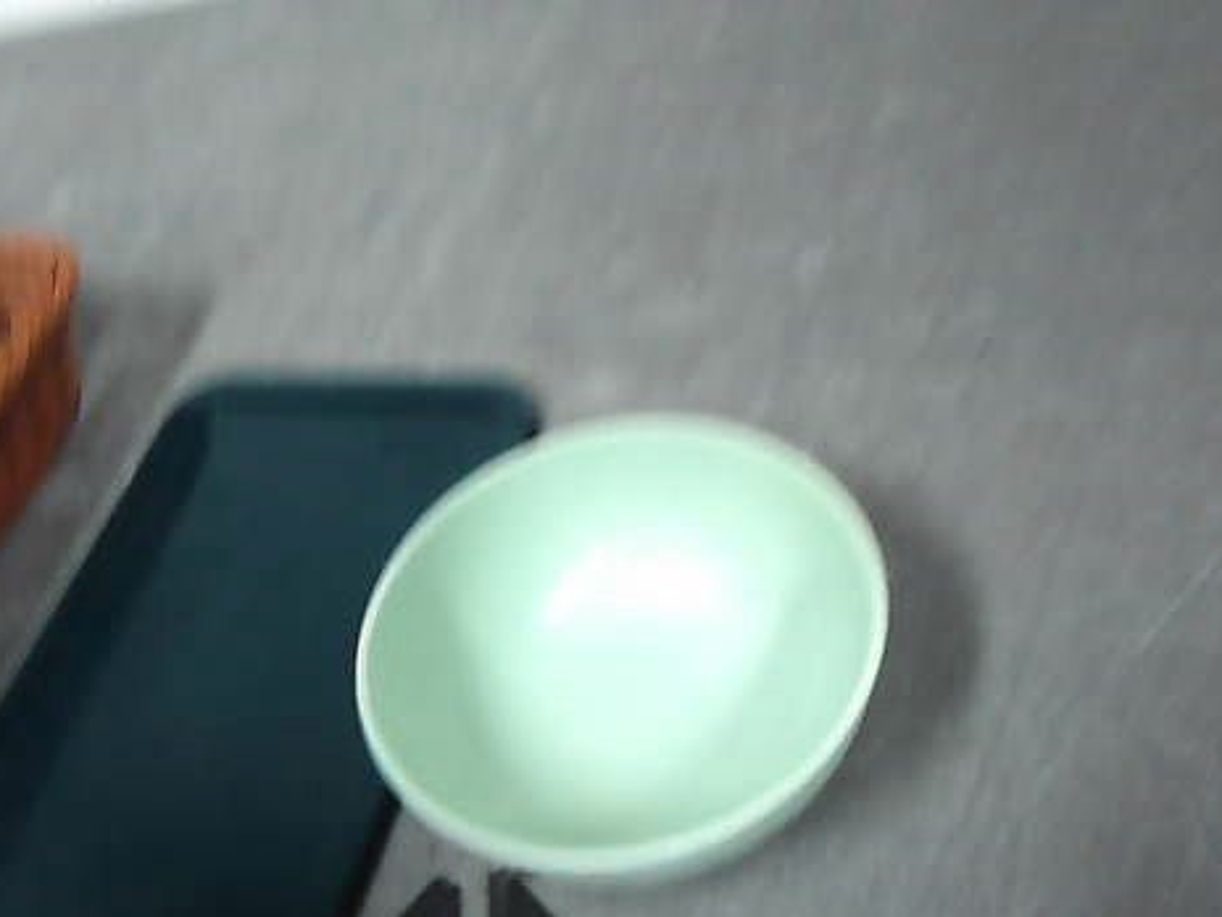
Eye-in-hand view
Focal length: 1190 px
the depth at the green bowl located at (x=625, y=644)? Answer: Looks like 36.9 centimeters.
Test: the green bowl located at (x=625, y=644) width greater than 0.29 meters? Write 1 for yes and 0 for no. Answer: 0
